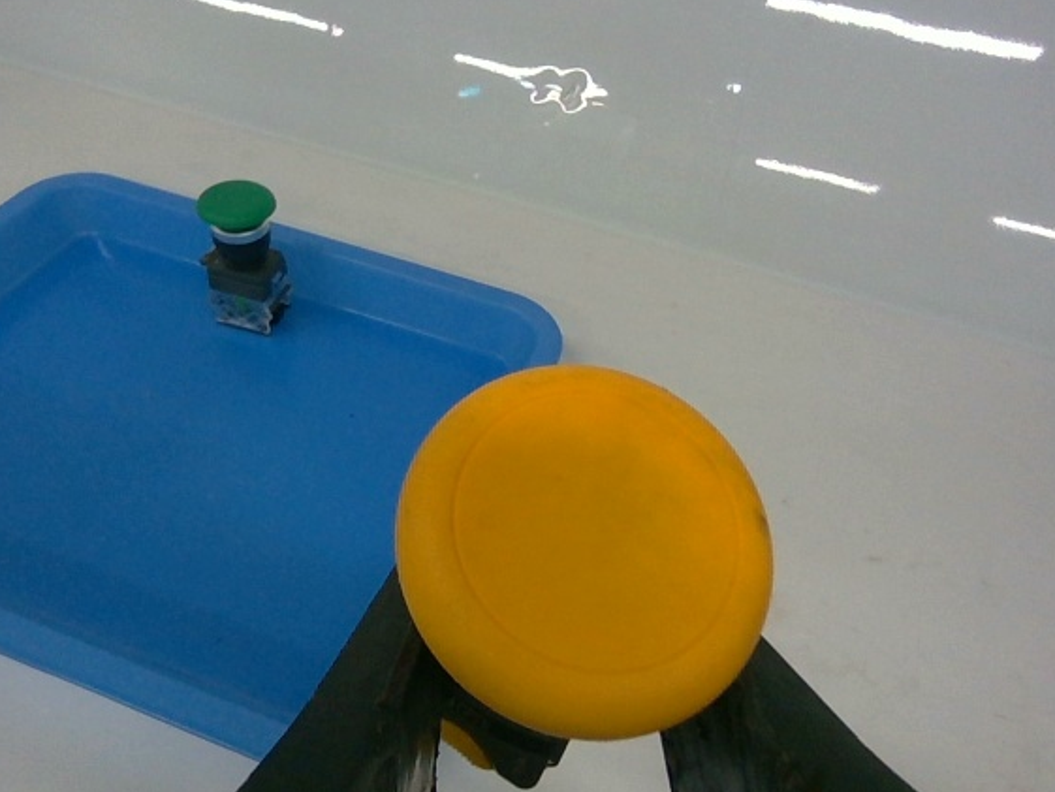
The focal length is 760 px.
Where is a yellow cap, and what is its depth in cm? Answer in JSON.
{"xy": [583, 537], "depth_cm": 7.1}
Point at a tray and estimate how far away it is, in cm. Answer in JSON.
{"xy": [132, 493], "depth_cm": 34.0}
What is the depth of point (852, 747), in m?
0.066
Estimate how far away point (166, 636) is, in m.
0.296
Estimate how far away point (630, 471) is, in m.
0.074
